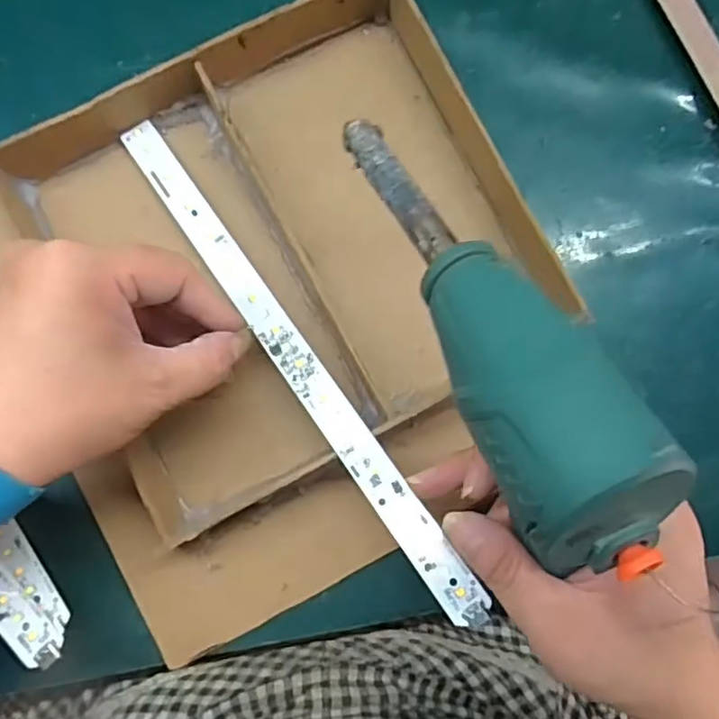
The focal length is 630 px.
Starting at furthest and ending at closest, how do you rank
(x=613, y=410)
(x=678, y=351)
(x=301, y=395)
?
(x=678, y=351) → (x=301, y=395) → (x=613, y=410)

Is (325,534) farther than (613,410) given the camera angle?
Yes

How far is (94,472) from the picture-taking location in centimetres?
30.5

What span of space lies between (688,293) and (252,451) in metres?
0.24

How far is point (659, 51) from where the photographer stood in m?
0.34

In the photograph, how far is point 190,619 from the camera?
297 millimetres

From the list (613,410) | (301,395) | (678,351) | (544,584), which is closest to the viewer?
(613,410)

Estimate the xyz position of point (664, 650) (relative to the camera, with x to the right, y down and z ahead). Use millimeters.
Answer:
(101, 96, 207)

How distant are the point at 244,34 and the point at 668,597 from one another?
0.30 meters

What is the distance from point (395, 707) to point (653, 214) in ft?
0.96

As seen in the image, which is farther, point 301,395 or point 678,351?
point 678,351

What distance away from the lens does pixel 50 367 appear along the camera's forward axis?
0.21m

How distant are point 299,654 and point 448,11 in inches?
14.16

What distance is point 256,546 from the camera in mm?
304

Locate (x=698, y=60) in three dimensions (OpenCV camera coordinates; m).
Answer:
(0.185, -0.163, 0.342)

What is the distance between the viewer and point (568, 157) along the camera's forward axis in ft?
1.12

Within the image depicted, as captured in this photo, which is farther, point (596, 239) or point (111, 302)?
point (596, 239)

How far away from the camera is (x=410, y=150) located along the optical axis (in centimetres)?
33.5

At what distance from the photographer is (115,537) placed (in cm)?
30.2

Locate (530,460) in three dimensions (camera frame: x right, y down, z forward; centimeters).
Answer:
(4.2, 2.5, 15.3)

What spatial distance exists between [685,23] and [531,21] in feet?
0.27

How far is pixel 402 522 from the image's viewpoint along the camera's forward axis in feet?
0.86

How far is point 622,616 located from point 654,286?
18.9cm
